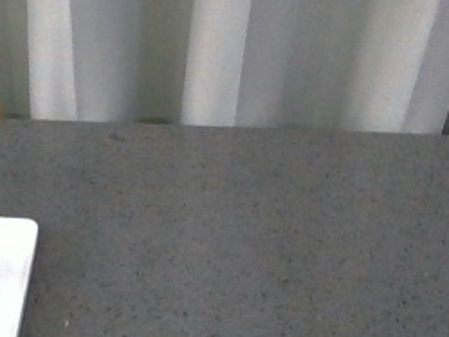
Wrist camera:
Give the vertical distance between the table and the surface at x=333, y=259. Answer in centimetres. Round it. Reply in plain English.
Its height is 0 centimeters.
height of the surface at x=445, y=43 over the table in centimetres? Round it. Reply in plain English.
Its height is 10 centimeters.
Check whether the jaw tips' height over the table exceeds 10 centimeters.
yes
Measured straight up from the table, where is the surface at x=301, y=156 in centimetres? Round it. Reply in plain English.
It's 0 centimeters up.
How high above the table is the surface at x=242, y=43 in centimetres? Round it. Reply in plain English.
It's 9 centimeters up.
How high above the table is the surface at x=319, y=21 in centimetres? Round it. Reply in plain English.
It's 10 centimeters up.
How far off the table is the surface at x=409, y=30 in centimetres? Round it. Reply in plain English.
It's 11 centimeters up.
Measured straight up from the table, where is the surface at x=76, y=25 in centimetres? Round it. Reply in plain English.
It's 10 centimeters up.
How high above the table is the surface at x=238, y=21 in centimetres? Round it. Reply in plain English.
It's 11 centimeters up.
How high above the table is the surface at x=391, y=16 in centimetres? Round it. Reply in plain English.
Its height is 11 centimeters.
